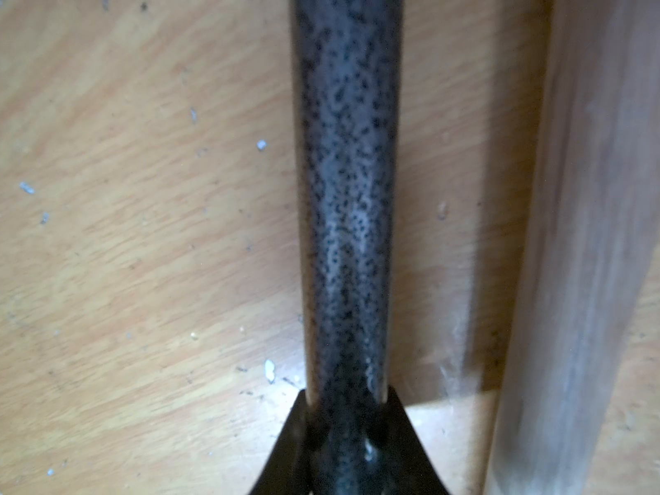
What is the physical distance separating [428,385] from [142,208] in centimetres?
10.9

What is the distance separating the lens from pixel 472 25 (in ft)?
0.213

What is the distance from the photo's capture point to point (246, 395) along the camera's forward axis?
10.6 centimetres

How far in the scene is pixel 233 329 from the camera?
0.326 feet

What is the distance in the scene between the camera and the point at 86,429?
0.417 ft

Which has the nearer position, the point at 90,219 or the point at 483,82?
the point at 483,82

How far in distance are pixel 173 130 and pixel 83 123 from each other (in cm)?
3.2

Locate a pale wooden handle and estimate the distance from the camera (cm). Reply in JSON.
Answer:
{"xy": [579, 256], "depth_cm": 6.1}

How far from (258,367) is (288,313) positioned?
0.025 m

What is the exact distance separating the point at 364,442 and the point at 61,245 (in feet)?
0.398

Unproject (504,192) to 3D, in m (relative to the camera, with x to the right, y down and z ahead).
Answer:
(0.046, -0.014, 0.072)

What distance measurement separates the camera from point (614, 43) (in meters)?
0.050

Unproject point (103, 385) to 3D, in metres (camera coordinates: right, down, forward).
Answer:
(-0.094, 0.053, 0.118)

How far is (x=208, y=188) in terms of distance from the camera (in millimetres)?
88

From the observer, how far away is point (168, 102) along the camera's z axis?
84 mm

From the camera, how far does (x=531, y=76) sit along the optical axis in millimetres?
65

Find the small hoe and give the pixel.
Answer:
[348,192]

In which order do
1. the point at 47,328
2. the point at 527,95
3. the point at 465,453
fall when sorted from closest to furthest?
the point at 527,95 < the point at 465,453 < the point at 47,328
